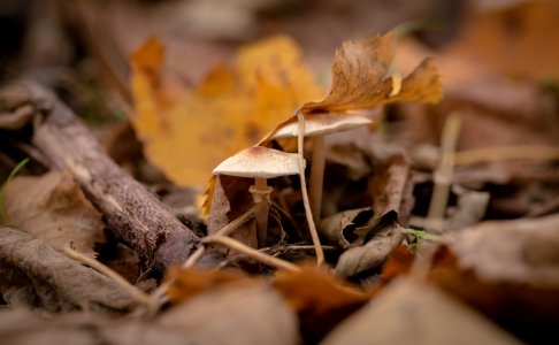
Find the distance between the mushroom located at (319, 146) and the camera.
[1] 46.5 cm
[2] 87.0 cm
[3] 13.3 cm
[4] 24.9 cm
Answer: 4
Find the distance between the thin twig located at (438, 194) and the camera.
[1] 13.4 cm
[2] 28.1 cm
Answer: 2
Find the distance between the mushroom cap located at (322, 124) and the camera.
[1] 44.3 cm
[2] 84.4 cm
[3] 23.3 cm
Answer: 3
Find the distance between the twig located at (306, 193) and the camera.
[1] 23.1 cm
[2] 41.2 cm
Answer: 1
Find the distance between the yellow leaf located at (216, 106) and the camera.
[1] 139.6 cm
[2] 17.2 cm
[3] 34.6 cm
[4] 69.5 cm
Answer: 3
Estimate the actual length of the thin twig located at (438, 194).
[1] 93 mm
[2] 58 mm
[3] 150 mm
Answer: 2
